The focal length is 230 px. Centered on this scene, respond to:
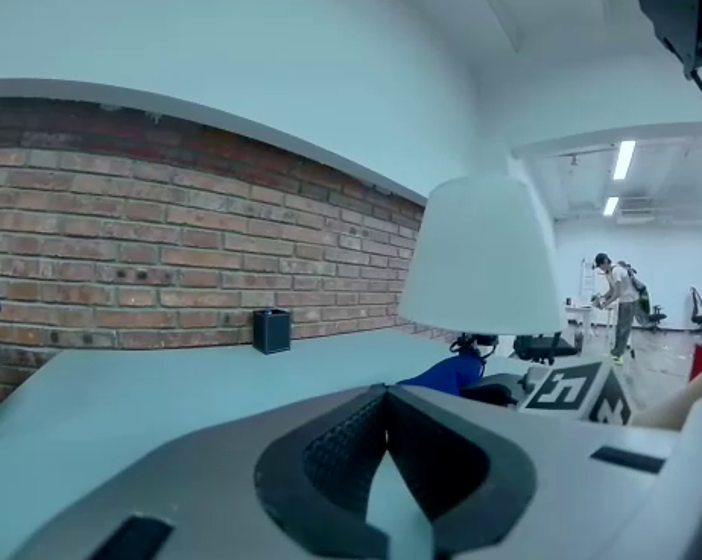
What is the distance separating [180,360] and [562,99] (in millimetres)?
2702

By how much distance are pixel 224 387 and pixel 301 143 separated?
73.9 centimetres

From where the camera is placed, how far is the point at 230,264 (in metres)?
0.704

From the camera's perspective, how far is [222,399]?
0.399 meters

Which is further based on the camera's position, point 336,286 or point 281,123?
point 336,286

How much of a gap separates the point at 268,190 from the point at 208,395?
25.49 inches

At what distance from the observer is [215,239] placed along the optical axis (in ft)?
2.207

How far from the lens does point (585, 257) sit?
4.103 metres

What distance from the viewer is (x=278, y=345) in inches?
27.06

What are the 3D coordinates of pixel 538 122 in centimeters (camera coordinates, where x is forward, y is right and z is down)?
(122.0, 145.5, -127.4)

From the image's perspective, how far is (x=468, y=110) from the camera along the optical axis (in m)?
1.421

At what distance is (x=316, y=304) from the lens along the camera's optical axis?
0.896 metres

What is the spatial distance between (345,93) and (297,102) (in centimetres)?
24.4

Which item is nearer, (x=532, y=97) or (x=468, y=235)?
(x=468, y=235)

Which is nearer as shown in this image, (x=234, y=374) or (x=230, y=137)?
(x=234, y=374)

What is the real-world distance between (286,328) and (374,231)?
61.2cm

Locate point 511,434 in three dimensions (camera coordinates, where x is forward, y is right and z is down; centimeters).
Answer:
(5.5, 5.0, 5.2)

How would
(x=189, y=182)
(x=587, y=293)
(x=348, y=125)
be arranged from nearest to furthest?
(x=189, y=182) → (x=348, y=125) → (x=587, y=293)

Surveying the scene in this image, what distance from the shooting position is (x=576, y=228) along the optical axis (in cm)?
424.7

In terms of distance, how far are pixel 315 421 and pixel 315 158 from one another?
2.906ft

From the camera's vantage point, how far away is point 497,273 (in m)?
0.188

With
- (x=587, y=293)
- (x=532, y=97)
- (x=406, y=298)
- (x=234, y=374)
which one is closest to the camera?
(x=406, y=298)

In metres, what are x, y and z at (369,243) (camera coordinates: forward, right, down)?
(1.051, 0.086, -0.170)
